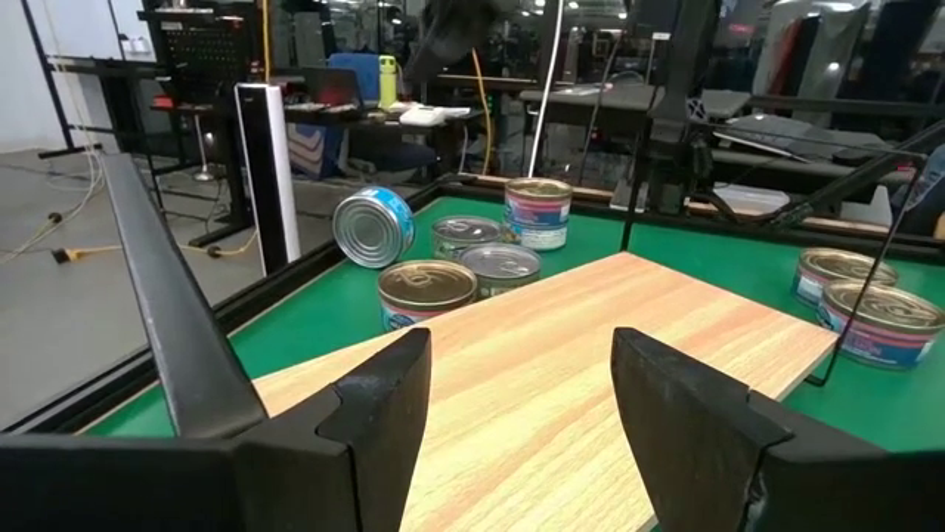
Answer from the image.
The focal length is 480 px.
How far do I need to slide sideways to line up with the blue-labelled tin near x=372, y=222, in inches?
4.8 left
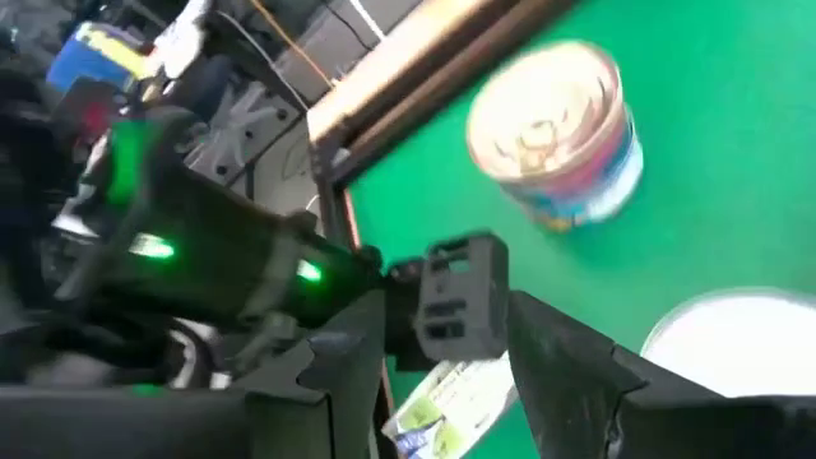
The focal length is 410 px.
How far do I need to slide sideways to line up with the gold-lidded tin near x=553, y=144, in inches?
2.5 right
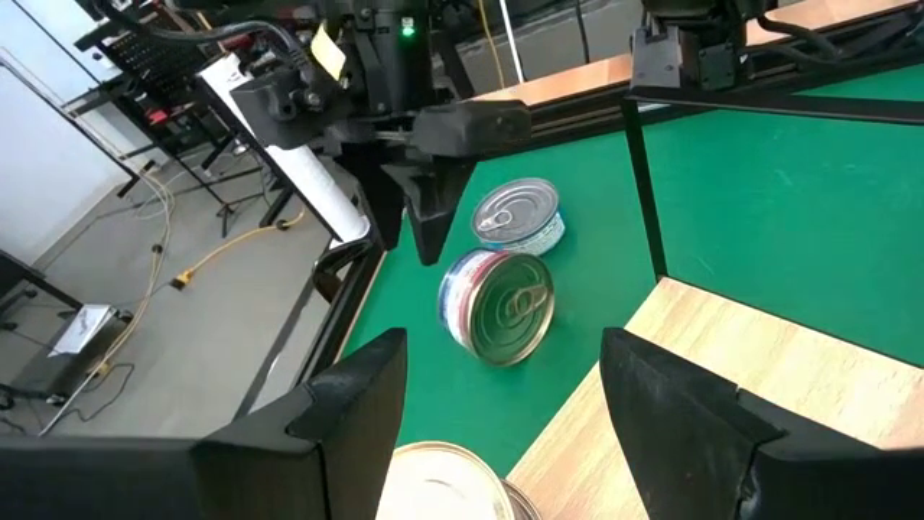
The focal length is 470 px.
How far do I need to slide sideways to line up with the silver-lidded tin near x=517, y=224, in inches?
1.3 right
